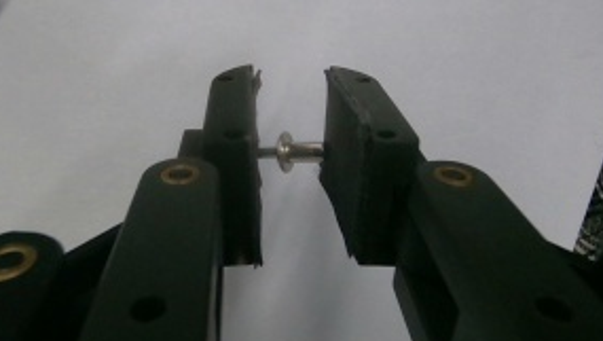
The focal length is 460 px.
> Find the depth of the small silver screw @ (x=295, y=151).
roughly 11.8 centimeters
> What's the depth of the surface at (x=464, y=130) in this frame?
roughly 15.5 centimeters
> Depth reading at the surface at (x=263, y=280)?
roughly 13.3 centimeters
